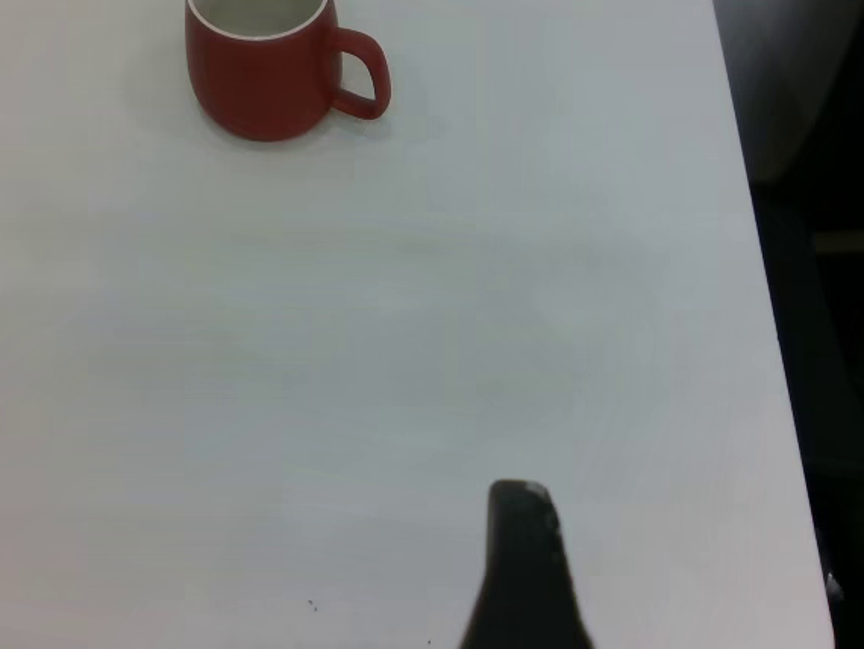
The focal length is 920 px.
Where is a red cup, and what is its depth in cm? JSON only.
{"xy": [264, 43], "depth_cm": 50.8}
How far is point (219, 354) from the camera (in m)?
0.515
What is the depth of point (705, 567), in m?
0.466
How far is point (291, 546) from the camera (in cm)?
46.5
